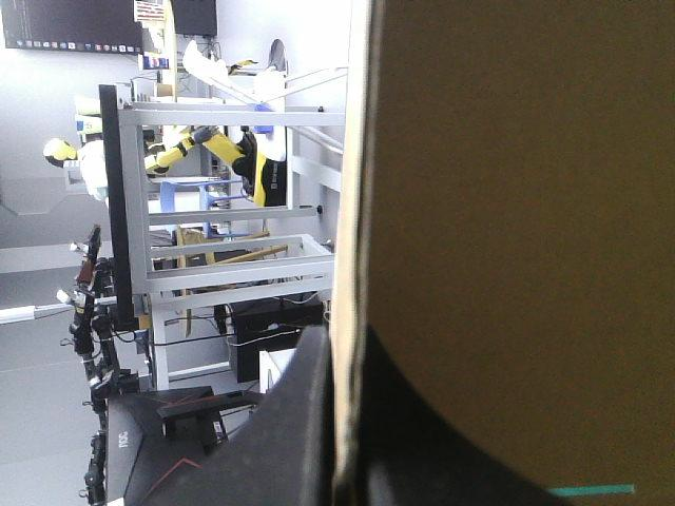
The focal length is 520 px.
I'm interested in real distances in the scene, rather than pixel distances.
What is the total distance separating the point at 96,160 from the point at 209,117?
1.051 metres

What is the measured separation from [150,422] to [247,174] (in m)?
2.361

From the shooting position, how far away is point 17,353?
3.750m

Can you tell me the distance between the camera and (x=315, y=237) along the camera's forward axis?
3057 millimetres

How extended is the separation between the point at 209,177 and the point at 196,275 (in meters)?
2.678

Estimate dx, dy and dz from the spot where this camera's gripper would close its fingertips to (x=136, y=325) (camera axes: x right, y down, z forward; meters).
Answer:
(-0.653, 0.294, 1.616)

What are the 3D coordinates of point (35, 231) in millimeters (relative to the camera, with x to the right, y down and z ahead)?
(-2546, 38, 4502)

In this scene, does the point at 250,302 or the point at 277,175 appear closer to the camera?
the point at 250,302

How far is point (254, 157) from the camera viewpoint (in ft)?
12.021

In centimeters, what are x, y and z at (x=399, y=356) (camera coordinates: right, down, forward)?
(1.5, 3.1, 12.3)

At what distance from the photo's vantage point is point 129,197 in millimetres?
1631

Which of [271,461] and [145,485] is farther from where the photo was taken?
[145,485]

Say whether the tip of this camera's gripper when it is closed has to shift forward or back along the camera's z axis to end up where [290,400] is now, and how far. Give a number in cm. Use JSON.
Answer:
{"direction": "back", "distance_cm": 3.5}

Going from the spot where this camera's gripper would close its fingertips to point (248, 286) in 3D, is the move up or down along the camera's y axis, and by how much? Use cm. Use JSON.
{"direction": "down", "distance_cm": 20.3}

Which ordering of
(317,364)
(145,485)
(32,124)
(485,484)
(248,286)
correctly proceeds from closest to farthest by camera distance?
1. (485,484)
2. (317,364)
3. (145,485)
4. (248,286)
5. (32,124)

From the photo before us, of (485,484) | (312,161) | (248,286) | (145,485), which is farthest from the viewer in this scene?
(312,161)

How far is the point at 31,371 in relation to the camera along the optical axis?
360.7cm

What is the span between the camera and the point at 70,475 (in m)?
2.955

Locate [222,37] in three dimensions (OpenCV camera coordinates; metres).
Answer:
(-0.925, -1.578, 4.357)

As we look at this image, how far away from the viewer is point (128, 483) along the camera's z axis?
1432 millimetres

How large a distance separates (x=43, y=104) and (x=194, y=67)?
275.6 centimetres

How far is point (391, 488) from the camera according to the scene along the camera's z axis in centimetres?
6.0

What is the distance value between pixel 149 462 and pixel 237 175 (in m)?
2.844

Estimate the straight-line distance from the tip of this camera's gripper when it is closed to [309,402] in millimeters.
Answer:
37

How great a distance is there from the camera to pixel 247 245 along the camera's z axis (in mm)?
3072

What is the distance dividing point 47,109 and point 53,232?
1050 mm

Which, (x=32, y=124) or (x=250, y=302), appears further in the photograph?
(x=32, y=124)
